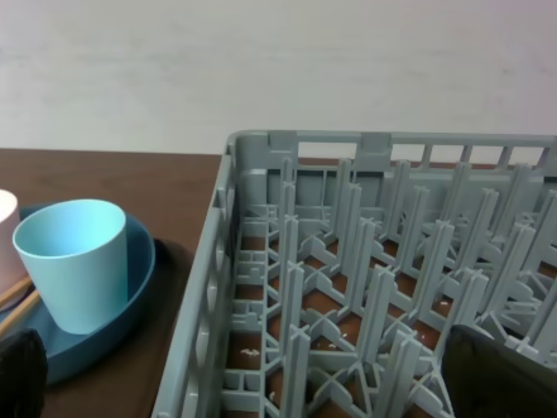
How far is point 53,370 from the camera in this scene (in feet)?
0.79

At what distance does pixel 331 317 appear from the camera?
0.32 metres

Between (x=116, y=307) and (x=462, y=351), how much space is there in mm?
262

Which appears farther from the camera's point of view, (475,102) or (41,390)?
(475,102)

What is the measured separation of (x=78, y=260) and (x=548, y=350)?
1.003 ft

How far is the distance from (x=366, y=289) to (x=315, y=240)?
5.8 centimetres

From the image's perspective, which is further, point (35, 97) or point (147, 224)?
point (35, 97)

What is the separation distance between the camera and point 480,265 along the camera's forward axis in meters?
0.37

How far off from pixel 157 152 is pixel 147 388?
41.9 centimetres

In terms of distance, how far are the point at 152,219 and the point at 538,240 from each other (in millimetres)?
360

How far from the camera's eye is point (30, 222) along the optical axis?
0.912 feet

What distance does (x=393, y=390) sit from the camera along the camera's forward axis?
0.726 ft

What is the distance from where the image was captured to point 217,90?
569 mm

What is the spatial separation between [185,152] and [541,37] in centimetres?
48.7

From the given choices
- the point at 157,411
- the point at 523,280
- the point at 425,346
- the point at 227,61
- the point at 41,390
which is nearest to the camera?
the point at 41,390

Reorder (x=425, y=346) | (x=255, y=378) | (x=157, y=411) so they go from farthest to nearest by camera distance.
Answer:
(x=425, y=346) > (x=255, y=378) > (x=157, y=411)

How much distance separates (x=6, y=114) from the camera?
586 millimetres

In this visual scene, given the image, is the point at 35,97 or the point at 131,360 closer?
the point at 131,360

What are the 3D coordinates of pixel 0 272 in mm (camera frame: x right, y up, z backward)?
(-208, -47, -285)

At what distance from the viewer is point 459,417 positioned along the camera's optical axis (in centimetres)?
9.0

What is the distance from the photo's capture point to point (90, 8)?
1.688ft

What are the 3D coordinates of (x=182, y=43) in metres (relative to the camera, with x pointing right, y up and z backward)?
(-0.129, 0.221, -0.538)

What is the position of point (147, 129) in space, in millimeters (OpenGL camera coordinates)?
(-197, 119, -598)
